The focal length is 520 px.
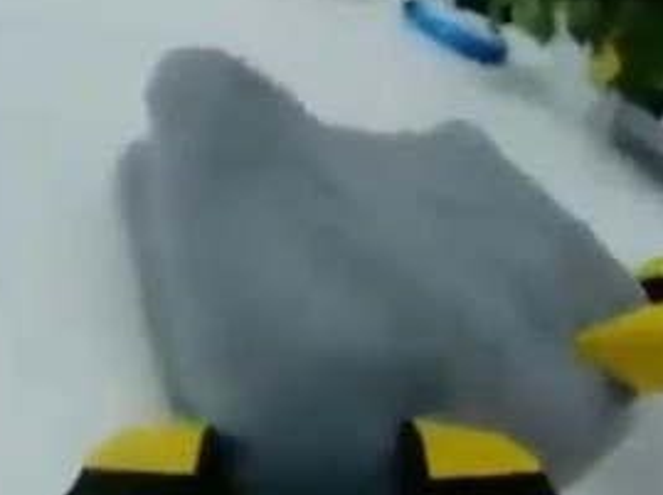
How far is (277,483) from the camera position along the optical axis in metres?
0.11

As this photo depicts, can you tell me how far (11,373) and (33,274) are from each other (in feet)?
0.15

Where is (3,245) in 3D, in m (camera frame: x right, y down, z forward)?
(-0.126, 0.001, 0.175)

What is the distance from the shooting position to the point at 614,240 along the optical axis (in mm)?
331

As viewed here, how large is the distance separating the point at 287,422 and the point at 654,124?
0.54m

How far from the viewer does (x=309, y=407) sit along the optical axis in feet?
0.40

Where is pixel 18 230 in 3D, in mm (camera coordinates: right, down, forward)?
(-125, -5, 184)

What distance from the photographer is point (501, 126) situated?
446 mm

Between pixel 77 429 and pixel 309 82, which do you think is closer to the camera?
pixel 77 429

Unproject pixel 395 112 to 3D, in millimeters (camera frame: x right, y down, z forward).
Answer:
(50, -103, 391)

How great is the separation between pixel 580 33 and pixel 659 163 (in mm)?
163

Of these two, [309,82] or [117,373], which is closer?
[117,373]

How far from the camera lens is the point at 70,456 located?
0.12 metres

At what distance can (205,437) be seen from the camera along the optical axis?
0.10 metres

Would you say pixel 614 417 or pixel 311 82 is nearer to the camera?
pixel 614 417

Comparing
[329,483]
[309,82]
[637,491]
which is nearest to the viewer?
[329,483]

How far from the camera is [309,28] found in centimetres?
52.0

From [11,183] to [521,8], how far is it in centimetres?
55.4

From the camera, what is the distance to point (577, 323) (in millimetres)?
178

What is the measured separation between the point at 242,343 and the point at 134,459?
0.144 feet

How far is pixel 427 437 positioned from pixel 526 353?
7.2 cm

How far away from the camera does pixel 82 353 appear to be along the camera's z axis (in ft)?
0.51

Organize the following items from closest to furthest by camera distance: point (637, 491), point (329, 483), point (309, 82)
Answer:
point (329, 483), point (637, 491), point (309, 82)
